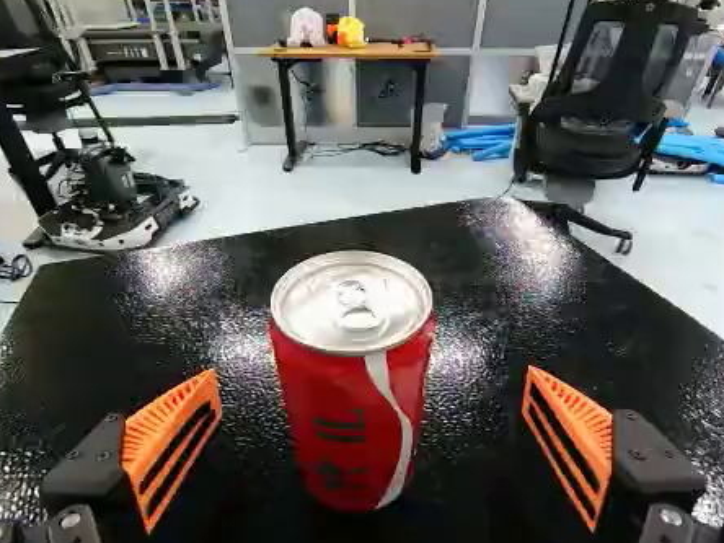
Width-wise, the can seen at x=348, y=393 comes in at 4.9 cm.
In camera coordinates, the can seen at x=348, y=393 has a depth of 12.1 cm.
